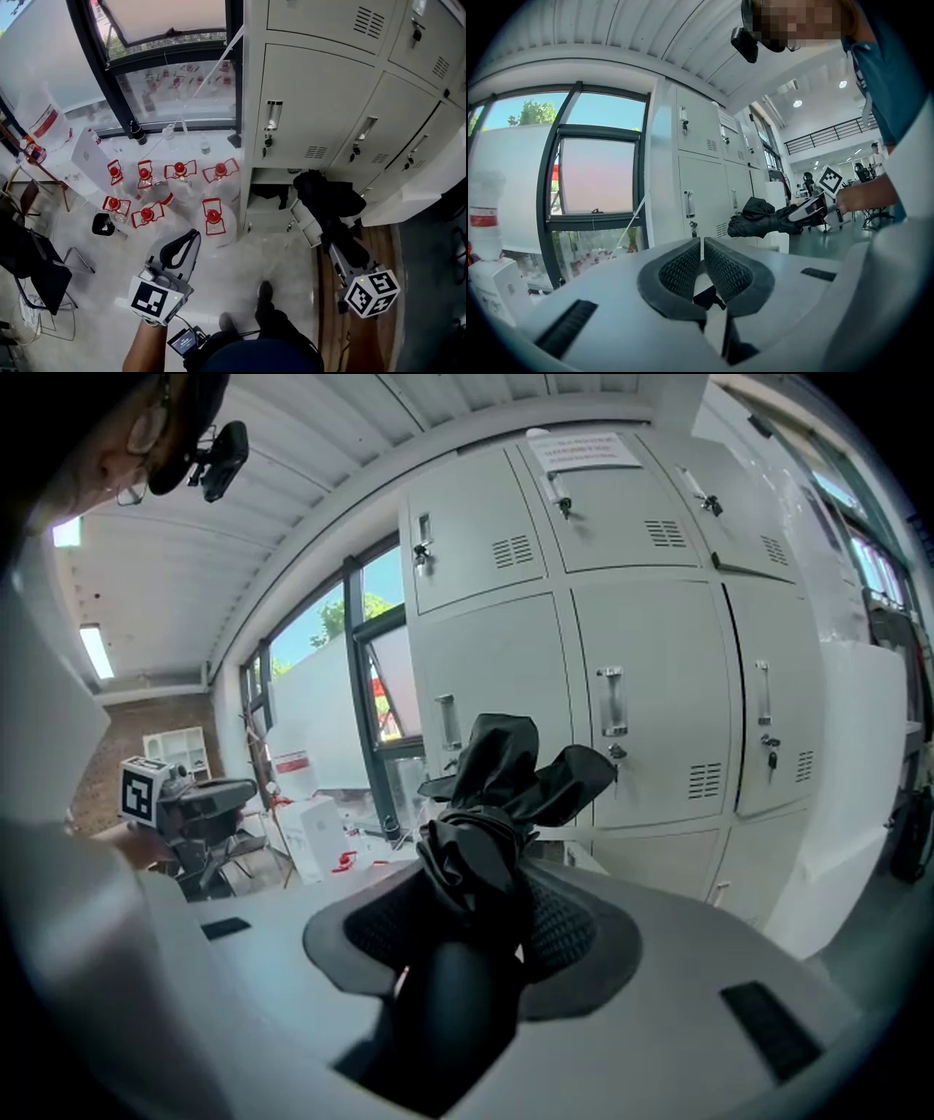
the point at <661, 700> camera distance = 29 centimetres.
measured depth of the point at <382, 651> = 147 centimetres.
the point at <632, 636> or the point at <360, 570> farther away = The point at <360, 570>.
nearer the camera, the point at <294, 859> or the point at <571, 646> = The point at <571, 646>.
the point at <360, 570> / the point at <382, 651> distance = 80 centimetres.
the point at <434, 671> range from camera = 43 centimetres.
